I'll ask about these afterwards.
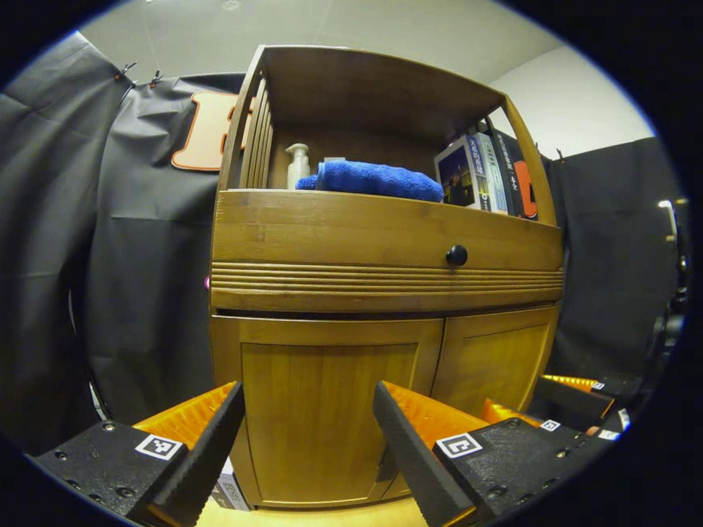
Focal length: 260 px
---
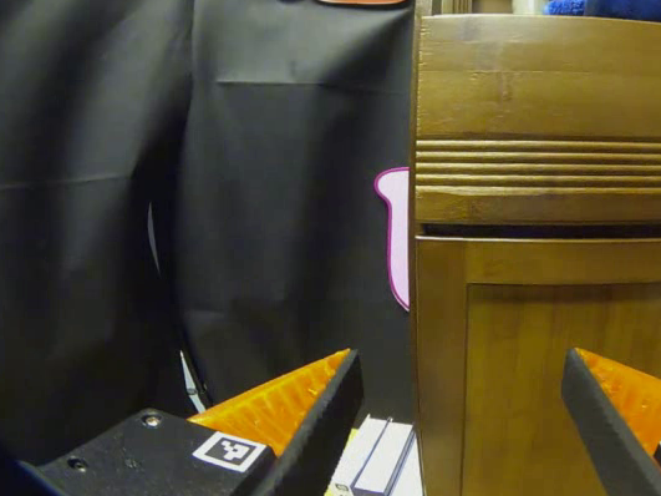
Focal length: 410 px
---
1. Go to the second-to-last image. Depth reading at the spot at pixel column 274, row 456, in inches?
10.0 inches
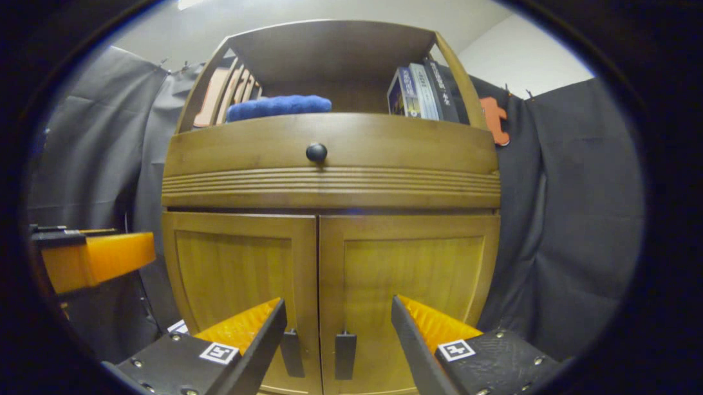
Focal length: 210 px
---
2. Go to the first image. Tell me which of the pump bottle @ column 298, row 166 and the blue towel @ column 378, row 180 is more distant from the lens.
the pump bottle
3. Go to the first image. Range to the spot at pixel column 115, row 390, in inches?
13.4 inches
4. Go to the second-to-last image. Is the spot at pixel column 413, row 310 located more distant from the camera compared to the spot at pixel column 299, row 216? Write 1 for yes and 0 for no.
0
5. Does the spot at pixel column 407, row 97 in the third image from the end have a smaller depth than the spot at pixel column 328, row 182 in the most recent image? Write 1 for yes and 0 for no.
0
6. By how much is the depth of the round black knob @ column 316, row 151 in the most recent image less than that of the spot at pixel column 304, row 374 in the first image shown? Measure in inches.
1.4 inches
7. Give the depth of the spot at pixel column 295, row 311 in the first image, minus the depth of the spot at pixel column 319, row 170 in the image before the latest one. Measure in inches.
-12.4 inches
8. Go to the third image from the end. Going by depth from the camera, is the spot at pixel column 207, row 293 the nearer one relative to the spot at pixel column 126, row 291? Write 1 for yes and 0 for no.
0
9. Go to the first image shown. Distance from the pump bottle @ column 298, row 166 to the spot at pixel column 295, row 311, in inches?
14.4 inches
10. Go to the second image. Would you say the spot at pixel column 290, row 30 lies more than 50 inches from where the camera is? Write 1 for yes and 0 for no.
0
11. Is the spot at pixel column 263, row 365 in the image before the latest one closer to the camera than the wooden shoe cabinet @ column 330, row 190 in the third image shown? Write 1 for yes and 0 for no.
0
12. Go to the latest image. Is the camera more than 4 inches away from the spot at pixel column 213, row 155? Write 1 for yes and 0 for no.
1
